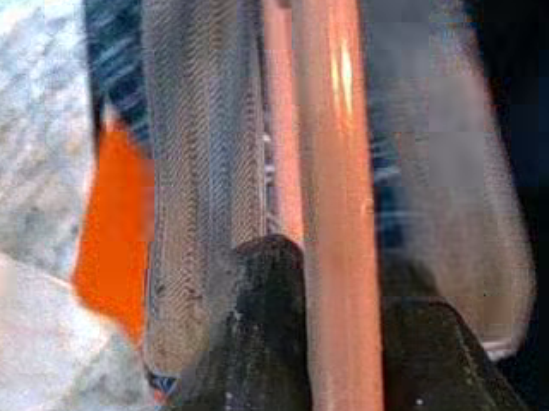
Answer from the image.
[request] How far apart, point to point, are pixel 359,348 and pixel 4,199, in centimeters?
[reply] 114.2 centimetres.
[request] Estimate, in the real 3D scene, the distance from pixel 199,36 to pixel 163,60. Use centimeters.
[reply] 0.9 centimetres.
[request] pixel 163,60 further from lens than pixel 335,345
(yes/no)
[reply] Yes.
[request] I'd like the distance from the camera to pixel 199,36. Use centimeters.
[reply] 15.3 centimetres.
[request] How much depth separates pixel 359,348 from pixel 4,199, in centimeters?
[reply] 105.4 centimetres.
